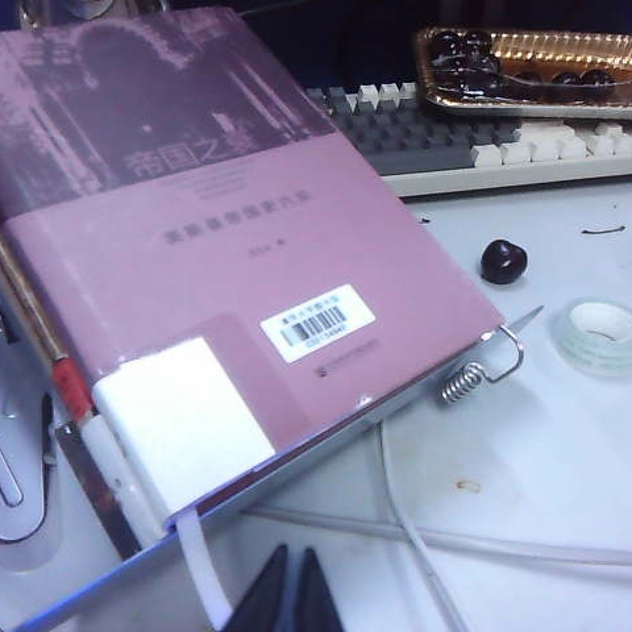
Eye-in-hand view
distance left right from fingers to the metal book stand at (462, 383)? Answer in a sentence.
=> With respect to the gripper tips, the lateral displacement of the metal book stand at (462, 383) is 5.8 cm right.
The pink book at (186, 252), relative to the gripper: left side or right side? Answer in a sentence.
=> Relative to the gripper, the pink book at (186, 252) is on the left.
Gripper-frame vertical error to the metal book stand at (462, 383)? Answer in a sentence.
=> The gripper's vertical error to the metal book stand at (462, 383), expressed in its own frame, is 7.9 cm down.
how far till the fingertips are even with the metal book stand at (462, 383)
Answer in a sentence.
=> Counting only the direction the gripper points, the metal book stand at (462, 383) is ahead of the jaw tips by 16.0 cm.
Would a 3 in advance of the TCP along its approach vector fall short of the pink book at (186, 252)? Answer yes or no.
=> Yes
